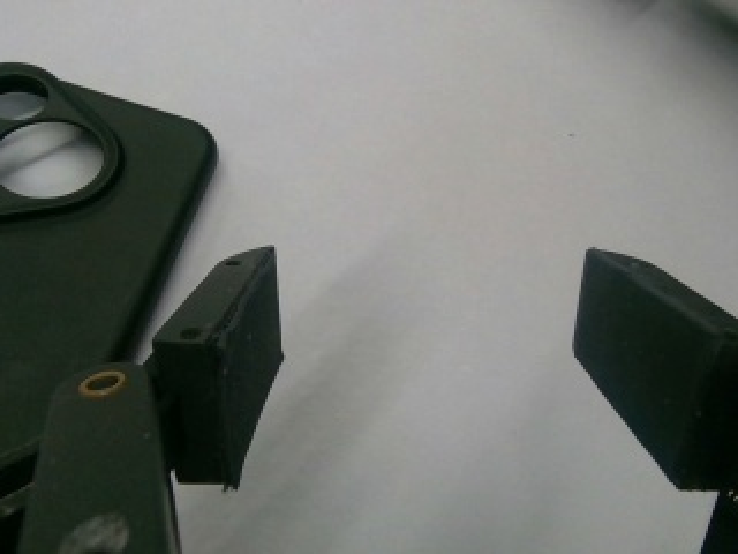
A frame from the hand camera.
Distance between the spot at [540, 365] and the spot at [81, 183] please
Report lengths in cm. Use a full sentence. The spot at [81, 183] lies at a distance from the spot at [540, 365] of about 16.2 cm.
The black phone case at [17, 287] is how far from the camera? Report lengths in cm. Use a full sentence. The z-distance from the camera to the black phone case at [17, 287] is 13.0 cm.
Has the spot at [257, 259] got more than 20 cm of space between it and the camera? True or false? False.
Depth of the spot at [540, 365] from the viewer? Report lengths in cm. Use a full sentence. The spot at [540, 365] appears at a camera distance of 17.0 cm.
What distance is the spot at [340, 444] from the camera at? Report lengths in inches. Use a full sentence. The camera is separated from the spot at [340, 444] by 5.6 in.
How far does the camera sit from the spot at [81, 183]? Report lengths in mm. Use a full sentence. The estimated depth of the spot at [81, 183] from the camera is 160 mm.
